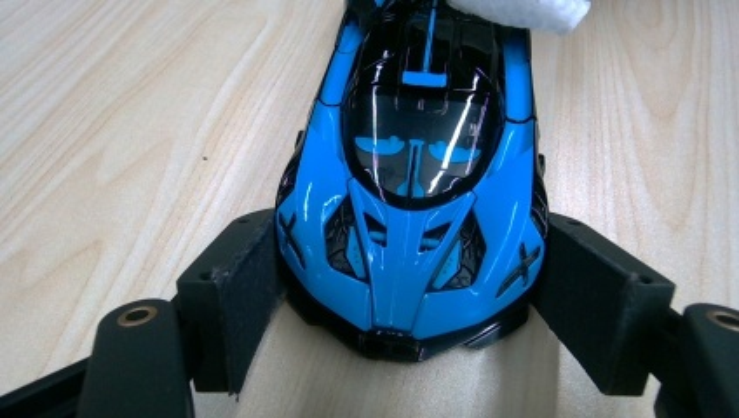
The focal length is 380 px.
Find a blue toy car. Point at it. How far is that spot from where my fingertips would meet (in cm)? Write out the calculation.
Where the fingertips would meet: at (401, 234), depth ≈ 11.4 cm
Blue toy car: at (412, 215), depth ≈ 8.4 cm
Ahead = object depth - fingertip depth = 8.4 - 11.4 = -3.0 cm
Right of the fingertips ≈ 0.0 cm
Down from the fingertips ≈ -0.6 cm
Straight-line distance = √(ahead² + right² + down²) = √((-3.0)² + 0.0² + (-0.6)²) = 3.1 cm
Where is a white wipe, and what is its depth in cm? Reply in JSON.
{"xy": [558, 20], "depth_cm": 10.2}
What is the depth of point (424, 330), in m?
0.078
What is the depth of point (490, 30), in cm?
9.9
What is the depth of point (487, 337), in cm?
9.2
